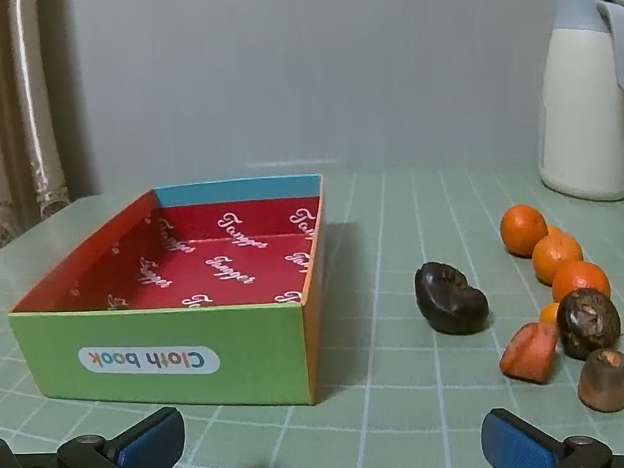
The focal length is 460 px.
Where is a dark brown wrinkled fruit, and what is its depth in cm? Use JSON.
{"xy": [455, 308], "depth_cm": 27.0}
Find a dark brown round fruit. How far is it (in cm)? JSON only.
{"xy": [607, 377], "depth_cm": 19.7}
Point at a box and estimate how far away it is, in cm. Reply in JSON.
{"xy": [177, 262], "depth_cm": 39.8}
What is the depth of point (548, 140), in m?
0.52
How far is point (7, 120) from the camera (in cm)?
60.0
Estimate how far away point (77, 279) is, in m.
0.29
